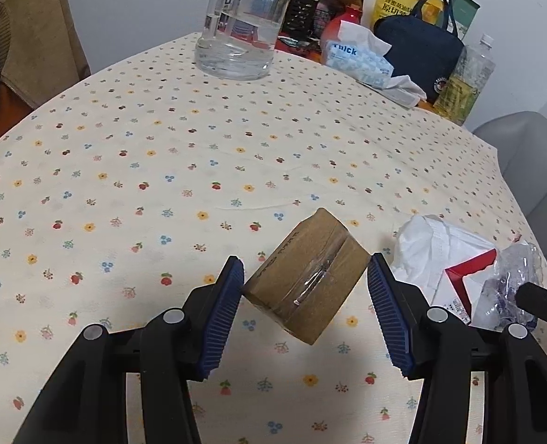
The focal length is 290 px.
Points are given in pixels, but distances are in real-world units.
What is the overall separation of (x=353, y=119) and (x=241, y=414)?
372mm

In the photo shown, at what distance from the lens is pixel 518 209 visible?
34.9cm

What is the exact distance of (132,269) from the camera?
155mm

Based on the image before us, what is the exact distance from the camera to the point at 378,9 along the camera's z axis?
1.942ft

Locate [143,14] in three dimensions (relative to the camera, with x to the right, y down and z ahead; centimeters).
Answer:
(-56.9, -82.0, 86.3)

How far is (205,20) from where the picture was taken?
31.7 centimetres

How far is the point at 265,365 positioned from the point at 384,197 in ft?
0.635

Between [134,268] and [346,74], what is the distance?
0.507 meters

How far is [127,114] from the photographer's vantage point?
0.822ft

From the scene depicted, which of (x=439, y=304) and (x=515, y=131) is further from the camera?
(x=515, y=131)

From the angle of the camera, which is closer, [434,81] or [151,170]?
[151,170]

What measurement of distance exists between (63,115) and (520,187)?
2.833 ft

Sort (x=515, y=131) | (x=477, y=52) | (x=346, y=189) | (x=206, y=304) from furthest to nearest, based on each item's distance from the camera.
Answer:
(x=515, y=131)
(x=477, y=52)
(x=346, y=189)
(x=206, y=304)

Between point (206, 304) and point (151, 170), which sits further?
point (151, 170)

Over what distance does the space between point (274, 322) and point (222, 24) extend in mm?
357

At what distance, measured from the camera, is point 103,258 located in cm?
15.3

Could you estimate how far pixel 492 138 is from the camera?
0.524 meters

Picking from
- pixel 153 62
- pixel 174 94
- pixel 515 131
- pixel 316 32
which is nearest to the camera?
pixel 174 94

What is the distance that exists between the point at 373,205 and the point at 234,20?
0.293 m

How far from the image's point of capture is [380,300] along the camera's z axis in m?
0.097

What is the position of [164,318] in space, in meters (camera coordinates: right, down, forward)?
(-0.032, 0.029, 0.077)

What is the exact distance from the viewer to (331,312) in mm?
107

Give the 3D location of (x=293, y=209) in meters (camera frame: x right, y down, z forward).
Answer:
(0.015, -0.010, 0.221)
